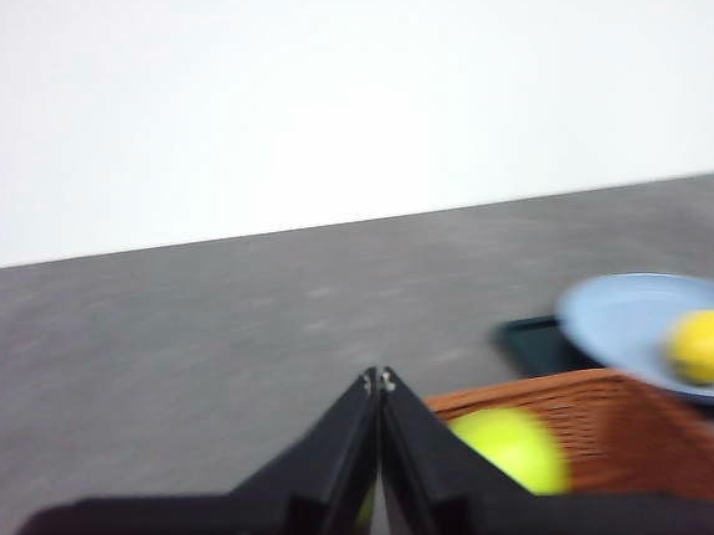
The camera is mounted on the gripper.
farther from viewpoint point column 375, row 457 vs point column 352, row 5 = point column 352, row 5
which farther point column 282, row 404 vs point column 353, row 52 = point column 353, row 52
nearer the camera, point column 40, row 510 or point column 163, row 361 = point column 40, row 510
point column 278, row 472 range from camera (mm) = 86
measured distance point column 352, row 5 to point column 353, row 52 (mm) = 54
